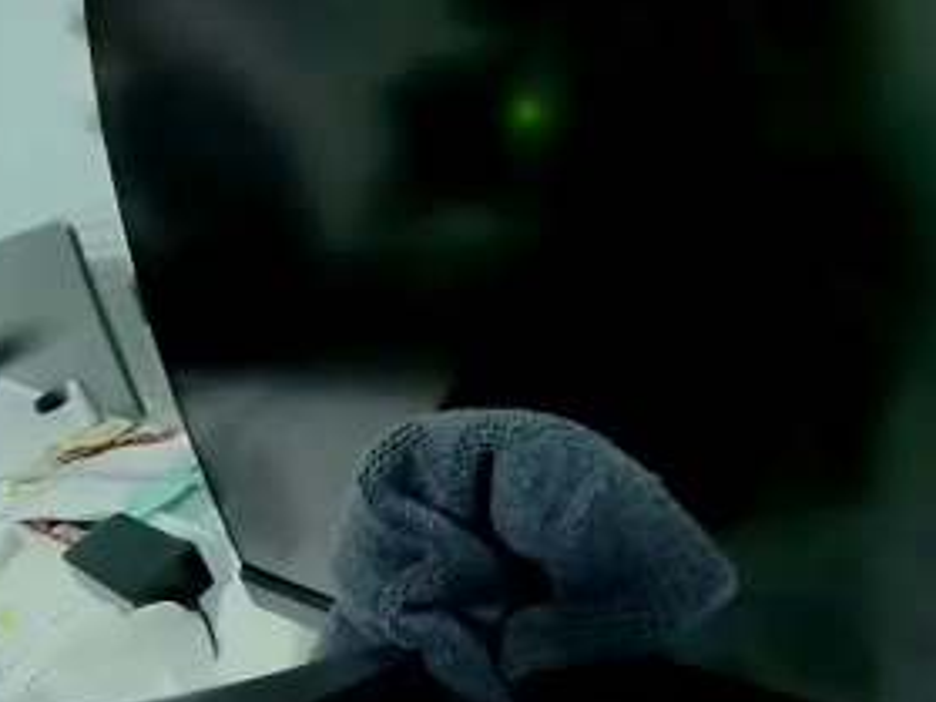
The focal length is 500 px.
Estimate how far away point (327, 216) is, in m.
0.10
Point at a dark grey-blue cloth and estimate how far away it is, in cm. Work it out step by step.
Position in the image: (504, 549)
Edges: (349, 499), (694, 631)
Span in pixels = sqrt((694 - 349)^2 + (631 - 499)^2) = 369 px
Real span: about 6.0 cm
Depth = focal length * real span / span in pixels = 500 * 6.0 / 369 = 8.1 cm
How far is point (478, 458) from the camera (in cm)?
8.1
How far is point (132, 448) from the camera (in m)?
0.48
